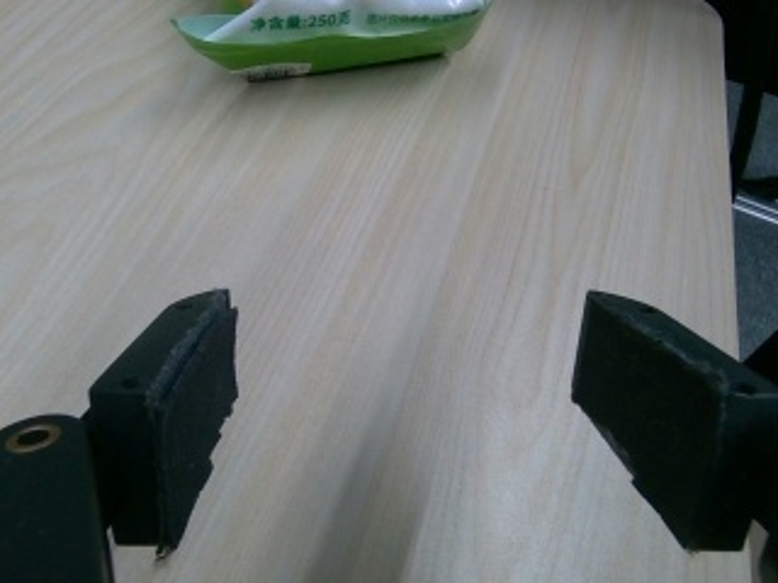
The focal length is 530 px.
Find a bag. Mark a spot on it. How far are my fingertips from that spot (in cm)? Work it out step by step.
Where the fingertips would meet: at (404, 326), depth ≈ 11.4 cm
Bag: at (331, 32), depth ≈ 20.1 cm
Forward = object depth − fingertip depth = 20.1 − 11.4 = 8.7 cm
Right of the fingertips ≈ -2.0 cm
Down from the fingertips ≈ -10.7 cm
Straight-line distance = √(forward² + right² + down²) = √(8.7² + (-2.0)² + (-10.7)²) = 13.9 cm
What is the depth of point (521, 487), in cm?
14.8
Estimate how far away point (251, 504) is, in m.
0.14
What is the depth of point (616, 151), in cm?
22.9
